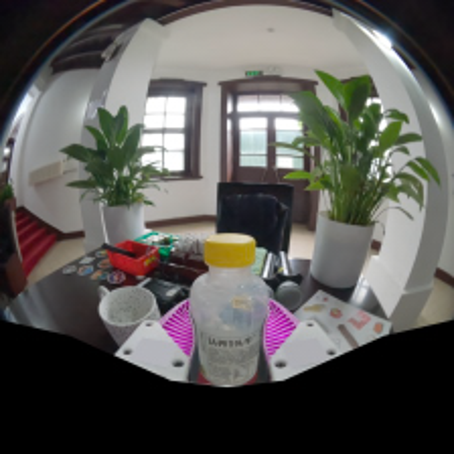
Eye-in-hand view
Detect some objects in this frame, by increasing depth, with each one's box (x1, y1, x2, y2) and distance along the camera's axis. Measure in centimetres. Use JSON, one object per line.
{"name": "sticker sheet", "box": [294, 290, 391, 353], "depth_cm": 22.1}
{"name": "white speckled mug", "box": [97, 286, 160, 345], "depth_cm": 22.9}
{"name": "round sticker", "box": [91, 270, 109, 280], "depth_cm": 38.2}
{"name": "round sticker", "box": [77, 266, 93, 276], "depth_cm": 38.7}
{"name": "round sticker", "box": [107, 270, 126, 284], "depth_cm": 39.0}
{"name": "red plastic basket", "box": [107, 241, 160, 276], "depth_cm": 40.0}
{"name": "round sticker", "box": [97, 259, 111, 270], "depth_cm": 43.7}
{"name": "potted green plant", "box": [61, 105, 168, 243], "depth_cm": 49.9}
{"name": "black office chair", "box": [217, 182, 294, 255], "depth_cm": 81.2}

